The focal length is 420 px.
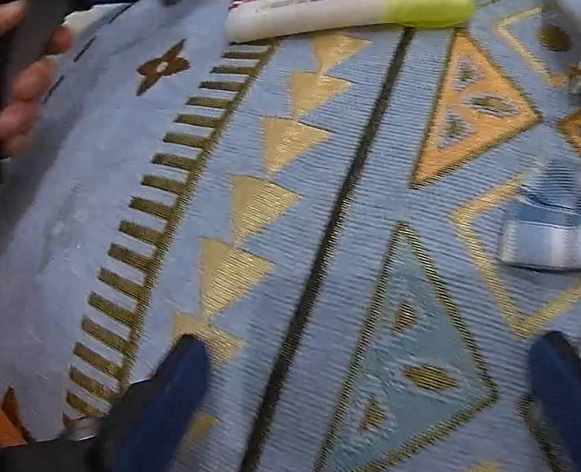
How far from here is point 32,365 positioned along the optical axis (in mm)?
153

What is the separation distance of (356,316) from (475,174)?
0.198ft

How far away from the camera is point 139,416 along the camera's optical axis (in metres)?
0.080

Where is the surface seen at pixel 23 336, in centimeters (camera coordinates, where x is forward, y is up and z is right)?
(16.2, -4.5, -12.3)

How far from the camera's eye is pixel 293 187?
0.480 ft

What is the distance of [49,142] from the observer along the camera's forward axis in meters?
0.216

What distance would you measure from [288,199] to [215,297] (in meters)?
0.041

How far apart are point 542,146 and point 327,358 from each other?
0.330ft

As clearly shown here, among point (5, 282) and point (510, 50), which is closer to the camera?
point (510, 50)

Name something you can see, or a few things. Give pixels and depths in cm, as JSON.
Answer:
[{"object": "yellow-green cap", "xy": [429, 5], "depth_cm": 15.4}, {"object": "blue checked cloth", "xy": [562, 226], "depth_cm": 10.3}]

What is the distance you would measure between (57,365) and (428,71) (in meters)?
0.190

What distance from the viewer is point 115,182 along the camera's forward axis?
0.177 metres

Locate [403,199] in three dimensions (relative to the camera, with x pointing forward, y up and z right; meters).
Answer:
(0.132, 0.012, 0.036)

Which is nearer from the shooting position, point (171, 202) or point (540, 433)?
point (540, 433)

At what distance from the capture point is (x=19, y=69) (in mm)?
169

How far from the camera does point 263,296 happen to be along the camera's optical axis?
0.434 ft

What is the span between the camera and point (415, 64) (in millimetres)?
157

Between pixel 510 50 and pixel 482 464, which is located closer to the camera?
pixel 482 464
